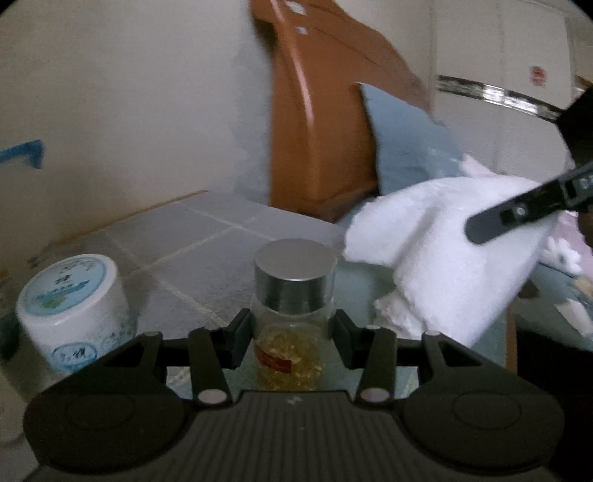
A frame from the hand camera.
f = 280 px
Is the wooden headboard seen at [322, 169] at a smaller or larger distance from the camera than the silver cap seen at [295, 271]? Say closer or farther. farther
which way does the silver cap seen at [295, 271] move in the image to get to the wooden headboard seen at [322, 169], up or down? up
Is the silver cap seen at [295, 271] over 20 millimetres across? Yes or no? yes
